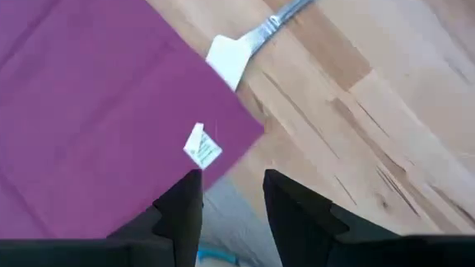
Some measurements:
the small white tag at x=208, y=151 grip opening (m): 0.03
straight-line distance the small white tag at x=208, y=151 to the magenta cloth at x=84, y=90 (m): 0.14
